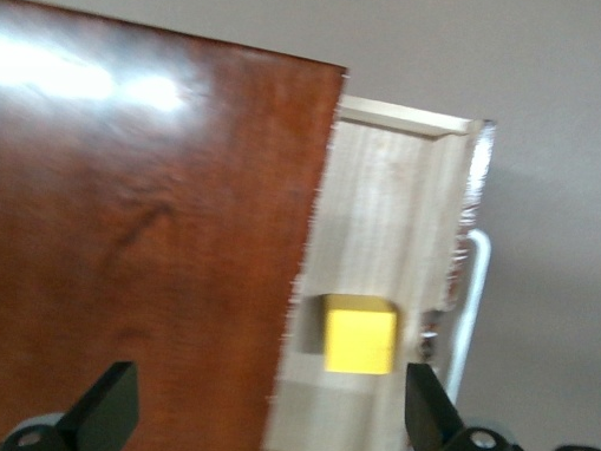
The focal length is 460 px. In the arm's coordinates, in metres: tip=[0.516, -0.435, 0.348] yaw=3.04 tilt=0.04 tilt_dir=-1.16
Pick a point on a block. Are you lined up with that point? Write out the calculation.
Block: pixel (359, 335)
Going straight down, the gripper lands at: (289, 294)
Error right in the image ≈ 0.052 m
Error up in the image ≈ -0.043 m
Image right, in the arm's axes = (cos(yaw), sin(yaw)) = (cos(3.04), sin(3.04)) = (-0.995, 0.101)
Image up, in the arm's axes = (-sin(yaw), cos(yaw)) = (-0.101, -0.995)
Move = error right × image right + error up × image up = 0.052 × (-0.995, 0.101) + (-0.043) × (-0.101, -0.995) = (-0.047, 0.048) m
New position = tip + move = (0.516, -0.435) + (-0.047, 0.048) = (0.469, -0.387) m
Length of the move = √((-0.047)² + 0.048²) = 0.067 m
Lined up (within 0.02 m)? 0.067 ≥ 0.02, so no
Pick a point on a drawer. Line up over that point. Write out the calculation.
Drawer: pixel (384, 197)
Going straight down, the gripper lands at: (289, 294)
Error right in the image ≈ 0.078 m
Error up in the image ≈ 0.062 m
Image right, in the arm's axes = (cos(yaw), sin(yaw)) = (cos(3.04), sin(3.04)) = (-0.995, 0.101)
Image up, in the arm's axes = (-sin(yaw), cos(yaw)) = (-0.101, -0.995)
Move = error right × image right + error up × image up = 0.078 × (-0.995, 0.101) + 0.062 × (-0.101, -0.995) = (-0.084, -0.054) m
New position = tip + move = (0.516, -0.435) + (-0.084, -0.054) = (0.432, -0.489) m
Length of the move = √((-0.084)² + (-0.054)²) = 0.100 m
Lined up already (within 0.02 m)? 0.100 ≥ 0.02, so no
